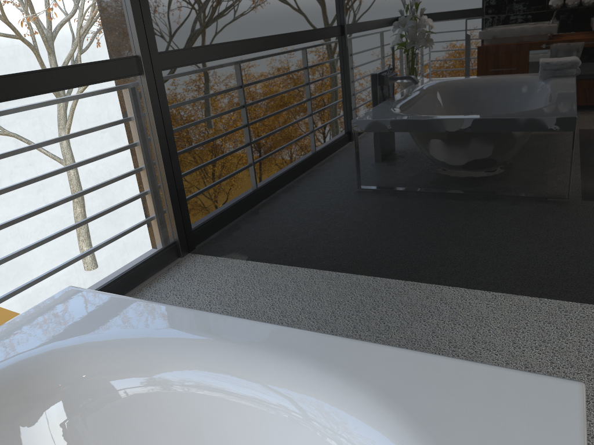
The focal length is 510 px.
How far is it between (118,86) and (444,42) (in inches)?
205

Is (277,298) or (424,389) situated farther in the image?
(277,298)

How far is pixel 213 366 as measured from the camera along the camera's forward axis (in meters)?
1.11

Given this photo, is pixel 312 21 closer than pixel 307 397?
No

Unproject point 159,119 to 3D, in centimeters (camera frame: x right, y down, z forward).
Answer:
(-70, -50, 261)

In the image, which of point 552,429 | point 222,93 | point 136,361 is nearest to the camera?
point 552,429

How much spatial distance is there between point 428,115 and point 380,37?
35 cm

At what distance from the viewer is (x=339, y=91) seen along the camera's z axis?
7.08 ft

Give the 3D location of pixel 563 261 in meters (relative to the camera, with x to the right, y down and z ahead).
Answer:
(1.04, 0.17, 2.00)

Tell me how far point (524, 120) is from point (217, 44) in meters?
1.35

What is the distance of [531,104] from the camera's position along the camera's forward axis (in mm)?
1853

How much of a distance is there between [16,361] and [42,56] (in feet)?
10.5

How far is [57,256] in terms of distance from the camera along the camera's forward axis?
3678mm

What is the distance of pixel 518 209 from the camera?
2007 millimetres

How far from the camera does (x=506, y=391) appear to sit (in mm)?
910

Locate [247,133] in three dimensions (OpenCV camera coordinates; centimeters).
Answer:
(-23, -40, 243)

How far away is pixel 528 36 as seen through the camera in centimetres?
178

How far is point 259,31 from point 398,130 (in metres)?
0.74

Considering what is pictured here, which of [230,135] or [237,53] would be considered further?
[230,135]

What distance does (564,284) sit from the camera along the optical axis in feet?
6.67

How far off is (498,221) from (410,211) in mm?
356

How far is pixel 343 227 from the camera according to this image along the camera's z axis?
7.84 feet

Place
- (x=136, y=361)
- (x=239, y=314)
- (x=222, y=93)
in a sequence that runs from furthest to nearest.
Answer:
(x=222, y=93) → (x=239, y=314) → (x=136, y=361)
